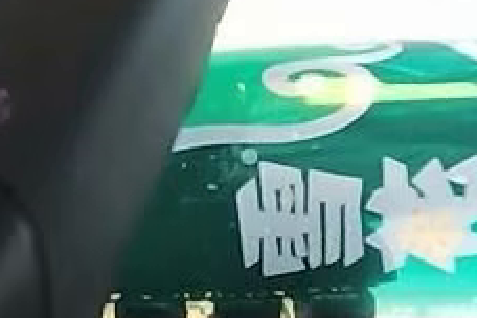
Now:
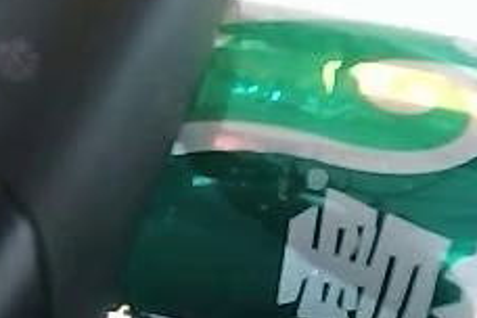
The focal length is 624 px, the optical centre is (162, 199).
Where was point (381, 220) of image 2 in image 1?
[306, 176]
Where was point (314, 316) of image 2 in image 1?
[277, 271]
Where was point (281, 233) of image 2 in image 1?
[232, 205]
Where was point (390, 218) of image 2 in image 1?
[311, 173]
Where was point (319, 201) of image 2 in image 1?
[255, 173]
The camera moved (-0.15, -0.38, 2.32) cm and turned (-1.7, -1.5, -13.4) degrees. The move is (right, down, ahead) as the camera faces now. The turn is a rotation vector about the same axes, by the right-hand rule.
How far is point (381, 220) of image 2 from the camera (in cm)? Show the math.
Same point in image 1: (306, 176)
Lens distortion: small
Corrected for the turn = (306, 176) rotated by (1.7, 1.5, 13.4) degrees = (327, 194)
Parallax in x = 327 − 381 = -54 px
Pixels from centre = 327 − 162 = 165 px
Depth = (focal length × move right − pixels from centre × move ahead) / parallax = (624 × (-0.15) − 165 × 2.32) / (-54) = (-93.6 − 382.8) / (-54) = -476.4 / (-54) = 8.8 cm
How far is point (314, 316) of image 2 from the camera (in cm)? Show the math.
Same point in image 1: (277, 271)
Lens distortion: small
Corrected for the turn = (277, 271) rotated by (1.7, 1.5, 13.4) degrees = (276, 279)
Parallax in x = 276 − 314 = -38 px
Pixels from centre = 276 − 162 = 114 px
Depth = (focal length × move right − pixels from centre × move ahead) / parallax = (624 × (-0.15) − 114 × 2.32) / (-38) = (-93.6 − 264.48) / (-38) = -358.08 / (-38) = 9.4 cm
